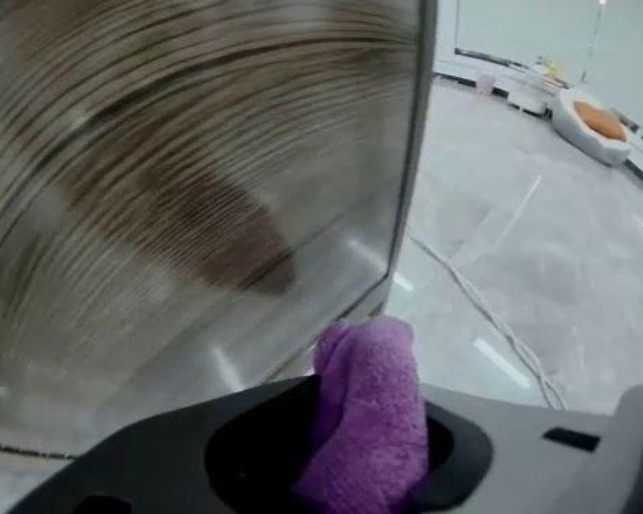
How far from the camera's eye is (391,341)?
8.5 cm

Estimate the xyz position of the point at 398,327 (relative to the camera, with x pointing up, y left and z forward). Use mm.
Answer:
(-35, -38, 94)

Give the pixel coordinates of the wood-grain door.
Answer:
(141,172)

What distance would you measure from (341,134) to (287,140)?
0.030m

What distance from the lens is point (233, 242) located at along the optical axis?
9.2 cm

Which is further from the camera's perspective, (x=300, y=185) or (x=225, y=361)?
(x=225, y=361)

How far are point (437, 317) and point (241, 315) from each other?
44.8 centimetres

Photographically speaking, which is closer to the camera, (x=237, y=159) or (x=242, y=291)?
(x=237, y=159)

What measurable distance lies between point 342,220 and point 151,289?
0.113 meters

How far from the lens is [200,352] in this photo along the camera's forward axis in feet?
0.372

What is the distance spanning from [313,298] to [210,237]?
0.108m

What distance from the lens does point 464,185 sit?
68.6cm

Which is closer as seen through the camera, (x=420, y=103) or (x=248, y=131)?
(x=248, y=131)

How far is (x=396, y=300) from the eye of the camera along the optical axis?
0.464 metres

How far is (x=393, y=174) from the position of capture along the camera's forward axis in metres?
0.143

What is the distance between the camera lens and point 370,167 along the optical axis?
123 millimetres

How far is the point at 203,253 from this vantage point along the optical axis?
3.33 inches

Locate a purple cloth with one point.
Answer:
[370, 436]

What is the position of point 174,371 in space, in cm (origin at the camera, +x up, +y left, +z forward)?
(-6.9, 9.4, 10.5)
